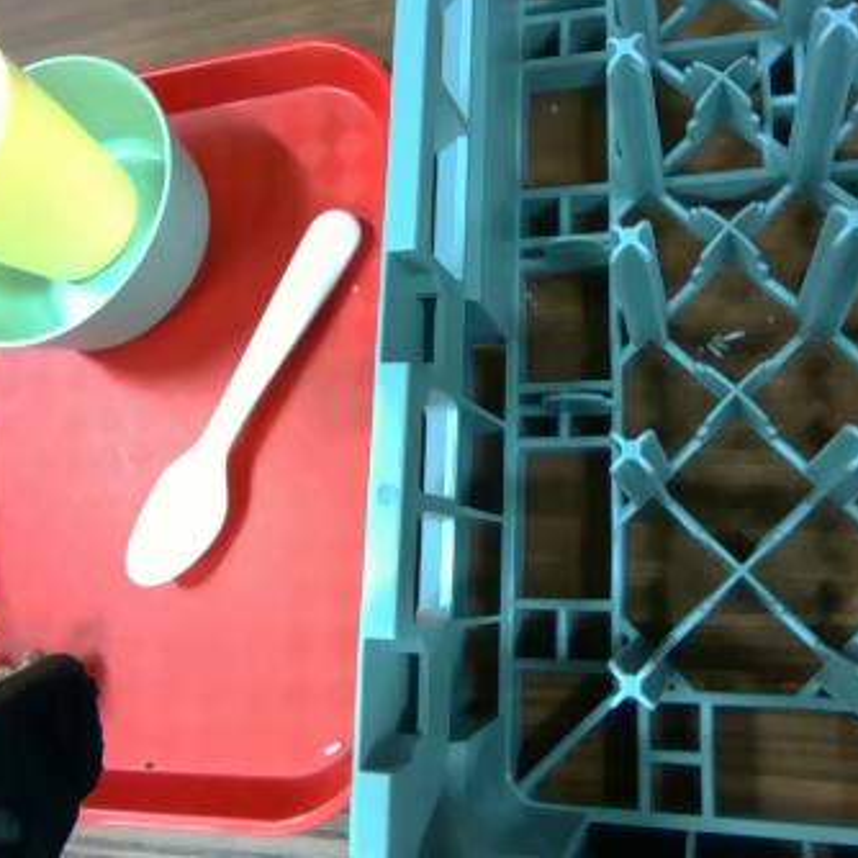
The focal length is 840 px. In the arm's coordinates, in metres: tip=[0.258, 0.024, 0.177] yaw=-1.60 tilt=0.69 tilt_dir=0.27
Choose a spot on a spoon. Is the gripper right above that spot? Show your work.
Spoon: at (245, 396)
Where the gripper would land: (622, 630)
Error right in the image ≈ -0.139 m
Error up in the image ≈ 0.082 m
Image right, in the arm's axes = (cos(yaw), sin(yaw)) = (cos(-1.60), sin(-1.60)) = (-0.029, -1.000)
Image up, in the arm's axes = (-sin(yaw), cos(yaw)) = (1.000, -0.029)
Move = error right × image right + error up × image up = -0.139 × (-0.029, -1.000) + 0.082 × (1.000, -0.029) = (0.086, 0.137) m
Goal = tip + move = (0.258, 0.024) + (0.086, 0.137) = (0.344, 0.161) m
Length of the move = √(0.086² + 0.137²) = 0.162 m
Lined up (within 0.02 m)? 0.162 ≥ 0.02, so no
